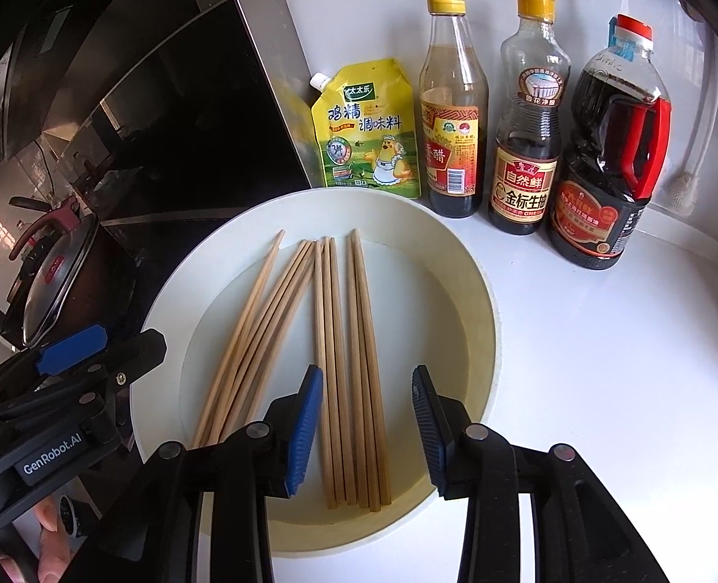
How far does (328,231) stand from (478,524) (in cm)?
28.2

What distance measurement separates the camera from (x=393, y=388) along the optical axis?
20.5cm

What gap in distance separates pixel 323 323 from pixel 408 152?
0.719ft

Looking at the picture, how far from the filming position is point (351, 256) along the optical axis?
0.911 feet

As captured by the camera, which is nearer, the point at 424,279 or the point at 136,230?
the point at 424,279

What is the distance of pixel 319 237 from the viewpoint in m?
0.303

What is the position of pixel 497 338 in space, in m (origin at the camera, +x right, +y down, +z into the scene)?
(0.076, 0.025, 0.149)

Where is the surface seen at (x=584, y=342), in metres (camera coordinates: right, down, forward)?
(0.203, 0.043, 0.207)

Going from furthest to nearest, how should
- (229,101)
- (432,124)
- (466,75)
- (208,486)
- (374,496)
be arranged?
(229,101) → (432,124) → (466,75) → (374,496) → (208,486)

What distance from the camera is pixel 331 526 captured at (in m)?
0.149

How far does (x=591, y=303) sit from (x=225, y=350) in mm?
357

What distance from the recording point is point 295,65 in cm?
25.9

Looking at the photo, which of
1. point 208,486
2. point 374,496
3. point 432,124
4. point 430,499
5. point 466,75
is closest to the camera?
point 208,486

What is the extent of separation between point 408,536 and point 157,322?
0.281 meters

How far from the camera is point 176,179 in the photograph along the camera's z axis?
1.320 feet

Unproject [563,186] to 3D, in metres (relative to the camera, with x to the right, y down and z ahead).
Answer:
(0.195, -0.104, 0.222)

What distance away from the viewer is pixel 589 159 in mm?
179

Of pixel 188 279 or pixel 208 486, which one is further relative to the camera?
pixel 188 279

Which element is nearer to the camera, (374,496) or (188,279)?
(374,496)

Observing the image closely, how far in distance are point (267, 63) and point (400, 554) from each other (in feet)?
1.449

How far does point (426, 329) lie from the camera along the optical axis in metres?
0.226

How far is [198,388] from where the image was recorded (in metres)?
0.236

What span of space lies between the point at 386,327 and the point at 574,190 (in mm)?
216
